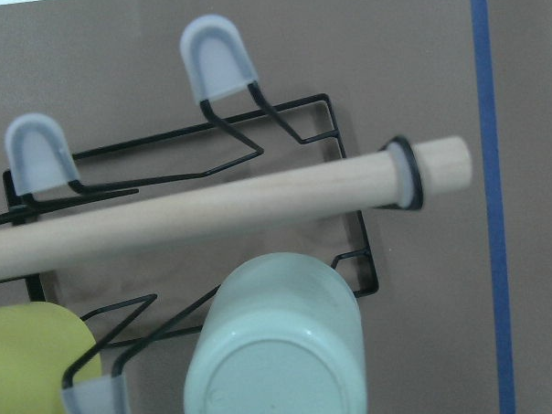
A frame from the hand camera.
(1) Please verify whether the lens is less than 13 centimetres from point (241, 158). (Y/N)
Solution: N
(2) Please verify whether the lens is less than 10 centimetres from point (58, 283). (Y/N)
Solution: N
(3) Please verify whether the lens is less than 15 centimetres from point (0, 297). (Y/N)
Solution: N
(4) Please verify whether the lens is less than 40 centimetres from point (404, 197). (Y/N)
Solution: Y
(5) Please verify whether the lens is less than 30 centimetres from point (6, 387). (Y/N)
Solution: Y
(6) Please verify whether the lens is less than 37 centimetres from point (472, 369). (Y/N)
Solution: Y
